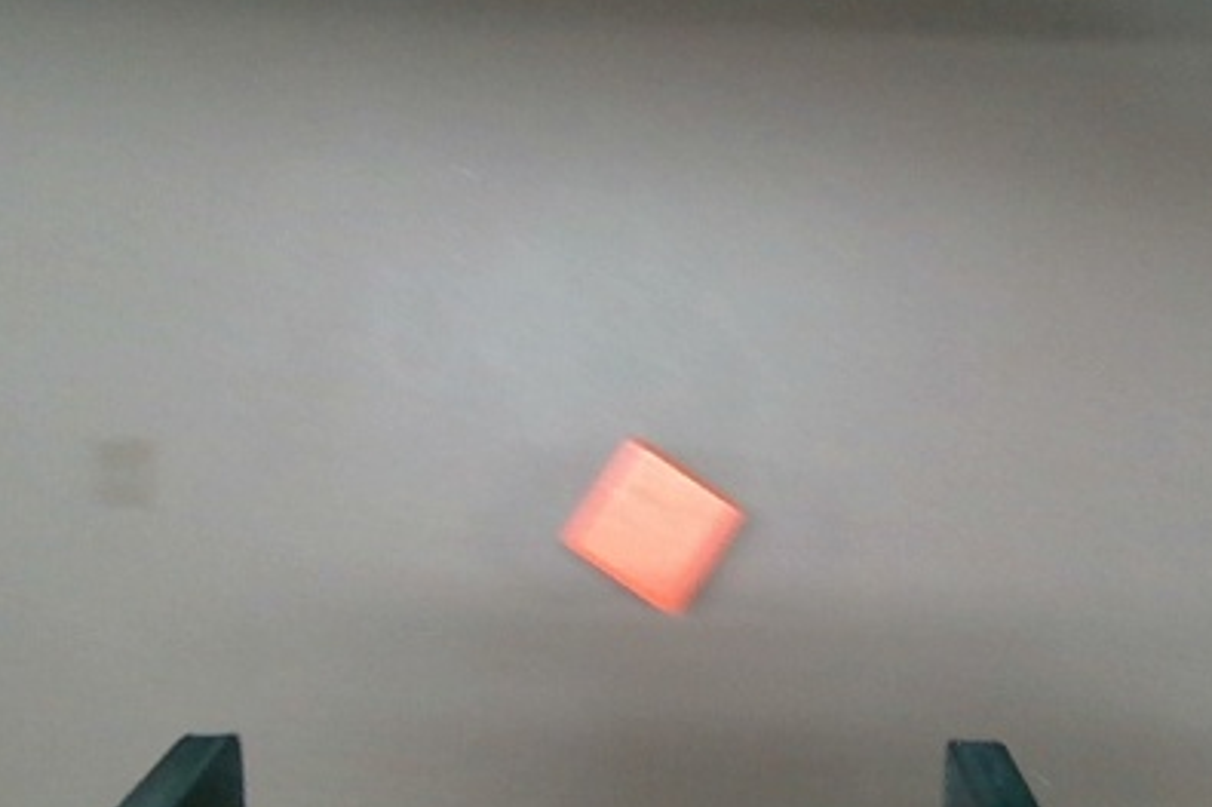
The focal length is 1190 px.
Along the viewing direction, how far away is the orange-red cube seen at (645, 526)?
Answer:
I'd say 46.4 cm.
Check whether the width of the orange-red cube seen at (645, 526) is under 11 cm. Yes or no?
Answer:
yes
